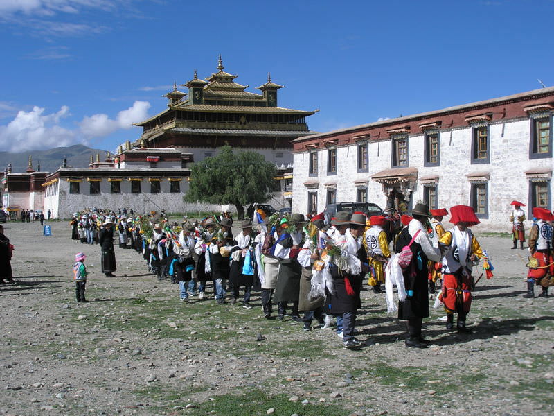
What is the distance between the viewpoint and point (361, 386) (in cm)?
648

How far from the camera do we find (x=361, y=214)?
8891 millimetres

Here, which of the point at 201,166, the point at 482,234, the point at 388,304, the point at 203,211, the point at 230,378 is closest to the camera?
the point at 230,378

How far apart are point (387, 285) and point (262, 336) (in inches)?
85.1

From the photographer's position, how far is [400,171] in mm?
35281

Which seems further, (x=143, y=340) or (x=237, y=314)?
(x=237, y=314)

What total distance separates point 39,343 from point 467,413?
6.47 meters

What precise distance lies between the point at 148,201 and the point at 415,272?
55496 mm

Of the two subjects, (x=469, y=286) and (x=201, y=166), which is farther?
(x=201, y=166)

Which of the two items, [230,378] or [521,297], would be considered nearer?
[230,378]

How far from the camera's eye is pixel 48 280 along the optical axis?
16.8 meters

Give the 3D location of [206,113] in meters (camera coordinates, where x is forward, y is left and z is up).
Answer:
(72.19, 8.48, 11.40)

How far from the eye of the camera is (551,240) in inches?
424

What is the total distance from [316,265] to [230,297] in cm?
517

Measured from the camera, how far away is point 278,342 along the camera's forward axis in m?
8.73

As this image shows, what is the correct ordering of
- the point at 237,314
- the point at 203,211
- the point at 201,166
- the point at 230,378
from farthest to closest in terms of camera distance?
1. the point at 203,211
2. the point at 201,166
3. the point at 237,314
4. the point at 230,378

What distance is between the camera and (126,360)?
7996mm

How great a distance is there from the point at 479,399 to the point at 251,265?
6413 millimetres

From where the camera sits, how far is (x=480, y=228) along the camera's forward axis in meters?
30.6

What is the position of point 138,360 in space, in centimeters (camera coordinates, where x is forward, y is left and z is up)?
(798, 185, -204)

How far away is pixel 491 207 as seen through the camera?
1191 inches

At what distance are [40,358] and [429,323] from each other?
5.79 meters

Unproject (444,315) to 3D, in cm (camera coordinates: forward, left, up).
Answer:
(1002, -281, -180)
